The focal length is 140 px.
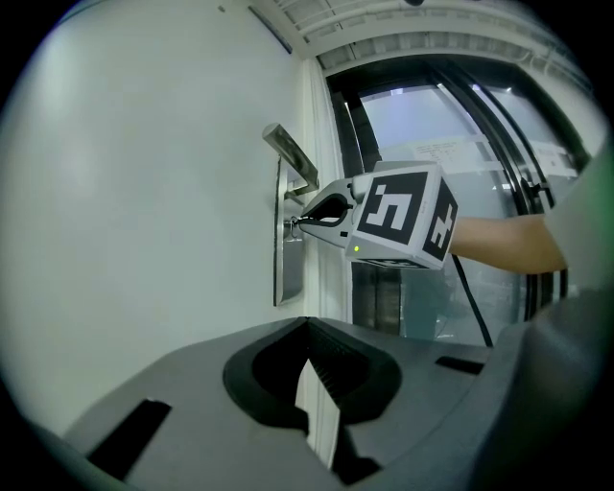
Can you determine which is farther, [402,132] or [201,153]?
[402,132]

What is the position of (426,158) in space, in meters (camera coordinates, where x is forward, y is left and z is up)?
(0.505, -0.559, 0.410)

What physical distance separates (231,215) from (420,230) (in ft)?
0.58

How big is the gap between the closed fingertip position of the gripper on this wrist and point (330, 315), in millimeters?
196

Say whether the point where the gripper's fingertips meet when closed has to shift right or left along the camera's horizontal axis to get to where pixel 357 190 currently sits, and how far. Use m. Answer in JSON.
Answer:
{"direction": "right", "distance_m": 0.040}

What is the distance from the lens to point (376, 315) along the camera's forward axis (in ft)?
1.79

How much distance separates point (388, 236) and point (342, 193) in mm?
102

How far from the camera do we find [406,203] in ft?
0.28

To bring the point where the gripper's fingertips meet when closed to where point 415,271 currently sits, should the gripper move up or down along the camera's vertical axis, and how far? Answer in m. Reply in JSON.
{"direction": "down", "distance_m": 0.055}

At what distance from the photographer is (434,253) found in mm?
83

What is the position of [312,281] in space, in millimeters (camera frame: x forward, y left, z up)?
(266, -9, -67)

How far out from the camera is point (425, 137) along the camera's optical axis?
1.660ft

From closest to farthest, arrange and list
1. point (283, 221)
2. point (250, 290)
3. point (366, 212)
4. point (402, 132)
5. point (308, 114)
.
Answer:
1. point (366, 212)
2. point (250, 290)
3. point (283, 221)
4. point (308, 114)
5. point (402, 132)

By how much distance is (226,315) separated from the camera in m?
0.14

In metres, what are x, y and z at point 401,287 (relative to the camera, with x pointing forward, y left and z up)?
(0.526, -0.389, -0.173)

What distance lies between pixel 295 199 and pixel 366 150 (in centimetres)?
68.6

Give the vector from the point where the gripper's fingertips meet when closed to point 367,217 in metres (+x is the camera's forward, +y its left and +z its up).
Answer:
(0.004, -0.042, 0.077)

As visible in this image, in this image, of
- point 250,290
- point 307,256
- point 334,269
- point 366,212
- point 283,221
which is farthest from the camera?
point 334,269

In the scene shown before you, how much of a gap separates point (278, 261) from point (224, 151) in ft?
0.54

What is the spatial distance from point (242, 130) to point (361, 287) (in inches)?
21.37

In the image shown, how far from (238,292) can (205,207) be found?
0.10 meters

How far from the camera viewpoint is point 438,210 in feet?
0.25

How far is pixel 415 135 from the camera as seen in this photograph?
531mm

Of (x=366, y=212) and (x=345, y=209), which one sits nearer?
(x=366, y=212)

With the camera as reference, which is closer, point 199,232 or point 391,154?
point 199,232

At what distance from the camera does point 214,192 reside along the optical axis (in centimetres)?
13.5

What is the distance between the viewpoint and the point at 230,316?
13.9 centimetres
